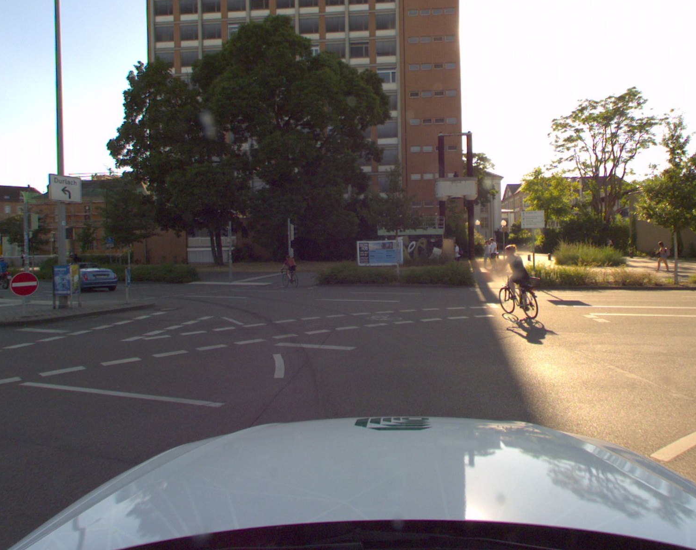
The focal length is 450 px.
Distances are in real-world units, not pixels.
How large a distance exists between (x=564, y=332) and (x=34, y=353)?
30.4 ft

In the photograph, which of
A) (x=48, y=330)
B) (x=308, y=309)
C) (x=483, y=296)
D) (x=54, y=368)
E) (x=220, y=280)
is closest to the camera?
(x=54, y=368)

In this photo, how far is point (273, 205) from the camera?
108ft

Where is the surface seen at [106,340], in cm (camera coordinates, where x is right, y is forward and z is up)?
(-461, 925, -121)

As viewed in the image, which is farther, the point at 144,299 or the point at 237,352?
the point at 144,299

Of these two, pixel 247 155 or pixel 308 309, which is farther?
pixel 247 155

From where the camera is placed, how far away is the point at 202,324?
10.9m

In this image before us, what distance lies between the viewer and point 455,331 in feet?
29.0

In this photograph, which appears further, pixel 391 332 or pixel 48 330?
pixel 48 330

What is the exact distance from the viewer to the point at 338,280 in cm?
2299

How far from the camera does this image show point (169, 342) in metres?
8.78

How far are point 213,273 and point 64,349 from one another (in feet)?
86.6

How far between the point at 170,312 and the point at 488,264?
22718 millimetres

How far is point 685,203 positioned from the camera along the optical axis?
54.6 ft

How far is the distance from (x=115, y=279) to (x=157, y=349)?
16.1m

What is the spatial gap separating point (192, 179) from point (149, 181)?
8000mm

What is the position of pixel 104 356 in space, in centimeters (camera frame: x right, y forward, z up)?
(-386, 770, -126)

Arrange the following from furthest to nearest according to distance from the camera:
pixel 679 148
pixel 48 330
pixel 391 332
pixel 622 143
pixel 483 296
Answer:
pixel 622 143
pixel 679 148
pixel 483 296
pixel 48 330
pixel 391 332

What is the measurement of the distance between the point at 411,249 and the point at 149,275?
17.2 m

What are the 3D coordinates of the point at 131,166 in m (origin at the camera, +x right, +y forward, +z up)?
(-17.33, 37.59, 8.73)

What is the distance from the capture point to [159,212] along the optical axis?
35.4 metres

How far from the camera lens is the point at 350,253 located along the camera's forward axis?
40.4 meters

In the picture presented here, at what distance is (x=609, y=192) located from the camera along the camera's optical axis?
46.4 metres
